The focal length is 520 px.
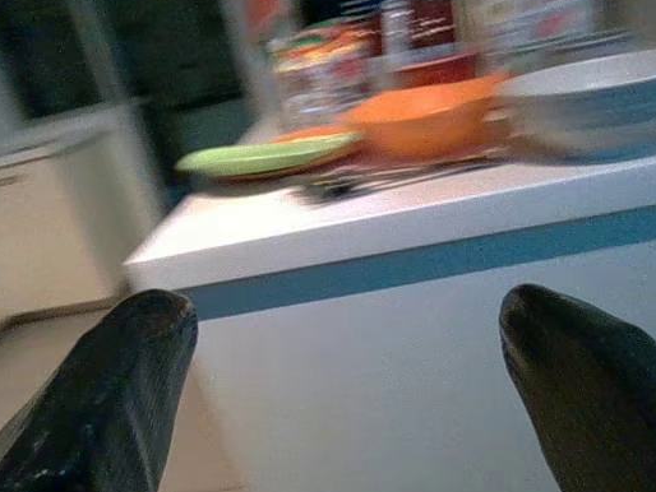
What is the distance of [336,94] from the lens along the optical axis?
0.819m

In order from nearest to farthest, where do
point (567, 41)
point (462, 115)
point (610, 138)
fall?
point (610, 138), point (462, 115), point (567, 41)

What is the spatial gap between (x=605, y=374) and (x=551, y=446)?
0.074 ft

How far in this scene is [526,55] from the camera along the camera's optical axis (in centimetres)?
61.1

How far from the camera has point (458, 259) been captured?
17.60 inches

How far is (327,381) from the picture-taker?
19.85 inches

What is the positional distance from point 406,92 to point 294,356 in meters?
0.372

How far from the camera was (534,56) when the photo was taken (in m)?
0.609

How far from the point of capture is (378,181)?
0.509 meters

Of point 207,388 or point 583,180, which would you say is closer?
point 583,180

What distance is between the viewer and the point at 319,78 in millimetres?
809

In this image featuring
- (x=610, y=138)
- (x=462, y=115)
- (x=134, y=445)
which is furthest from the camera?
(x=462, y=115)

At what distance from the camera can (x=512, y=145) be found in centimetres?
51.9

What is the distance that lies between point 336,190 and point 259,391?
21.4 centimetres

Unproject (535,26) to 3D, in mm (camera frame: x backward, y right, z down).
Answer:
(-694, 269, -286)

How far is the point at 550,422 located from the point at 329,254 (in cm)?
34.9

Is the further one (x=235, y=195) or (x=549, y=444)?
(x=235, y=195)

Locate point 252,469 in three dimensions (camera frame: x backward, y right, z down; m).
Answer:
(-0.558, -0.084, 0.247)

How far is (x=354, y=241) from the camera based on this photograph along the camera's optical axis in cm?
42.9

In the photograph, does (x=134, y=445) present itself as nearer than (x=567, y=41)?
Yes

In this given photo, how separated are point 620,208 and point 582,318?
38.4 cm

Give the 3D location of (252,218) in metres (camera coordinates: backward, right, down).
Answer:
(-0.486, -0.072, -0.025)

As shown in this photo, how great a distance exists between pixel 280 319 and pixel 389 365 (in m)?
0.115
